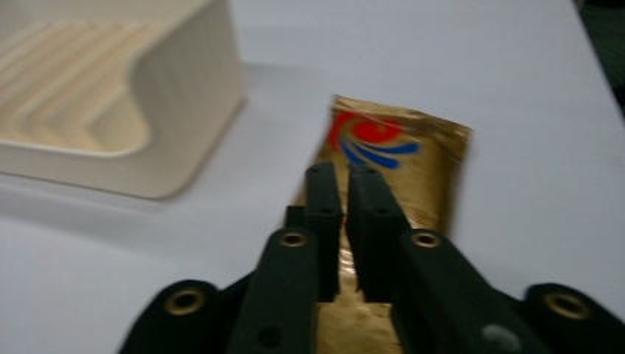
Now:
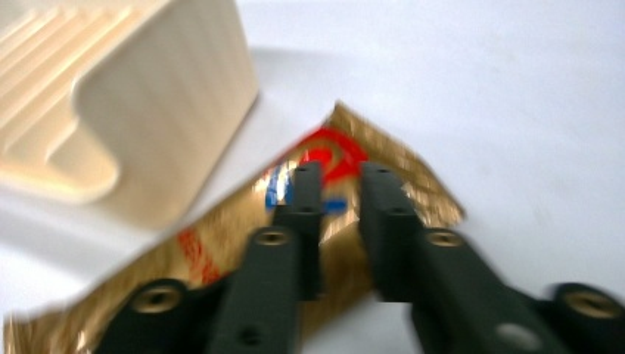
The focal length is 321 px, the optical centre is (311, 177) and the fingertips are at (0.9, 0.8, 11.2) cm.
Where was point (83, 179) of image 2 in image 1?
[109, 147]
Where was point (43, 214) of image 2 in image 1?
[48, 193]
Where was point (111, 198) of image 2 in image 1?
[139, 156]
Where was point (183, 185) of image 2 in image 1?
[187, 160]
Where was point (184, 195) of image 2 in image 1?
[185, 171]
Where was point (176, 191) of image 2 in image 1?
[182, 164]
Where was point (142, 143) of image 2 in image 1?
[165, 116]
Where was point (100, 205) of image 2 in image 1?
[128, 162]
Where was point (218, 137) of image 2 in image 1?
[214, 126]
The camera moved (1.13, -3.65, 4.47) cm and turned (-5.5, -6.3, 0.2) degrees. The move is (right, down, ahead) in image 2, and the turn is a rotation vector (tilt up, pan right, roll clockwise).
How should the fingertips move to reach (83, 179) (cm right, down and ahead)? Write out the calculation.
In image 1: (109, 147)
Lens distortion: small
Corrected for the turn = (109, 147) rotated by (5.5, 6.3, -0.2) degrees = (153, 119)
Disparity in x = 153 - 83 = 70 px
Pixels from centre = 153 - 311 = -158 px
Depth = (focal length * move right - pixels from centre * move ahead) / disparity = (321 * 1.13 - (-158) * 4.47) / 70 = (362.73 - (-706.26)) / 70 = 1068.99 / 70 = 15.3 cm
Right of the camera = (x - centre x) * depth / focal length = (83 - 311) * 15.3 / 321 = -10.9 cm
Down from the camera = (y - centre y) * depth / focal length = (179 - 177) * 15.3 / 321 = 0.1 cm
Offset = (right, down, depth) - fingertips = (-10.9, 0.1, 15.3) - (0.9, 0.8, 11.2) = (-11.8, -0.7, 4.1) cm
Between the fingers? no
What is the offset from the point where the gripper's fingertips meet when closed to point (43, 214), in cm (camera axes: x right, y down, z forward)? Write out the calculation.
In image 1: (48, 193)
Lens distortion: small
Corrected for the turn = (48, 193) rotated by (5.5, 6.3, -0.2) degrees = (102, 163)
Disparity in x = 102 - 43 = 59 px
Pixels from centre = 102 - 311 = -209 px
Depth = (focal length * move right - pixels from centre * move ahead) / disparity = (321 * 1.13 - (-209) * 4.47) / 59 = (362.73 - (-934.23)) / 59 = 1296.96 / 59 = 22.0 cm
Right of the camera ≈ -18.6 cm
Down from the camera ≈ 2.5 cm
Offset = (right, down, depth) - fingertips = (-18.6, 2.5, 22.0) - (0.9, 0.8, 11.2) = (-19.5, 1.7, 10.8) cm
Between the fingers? no
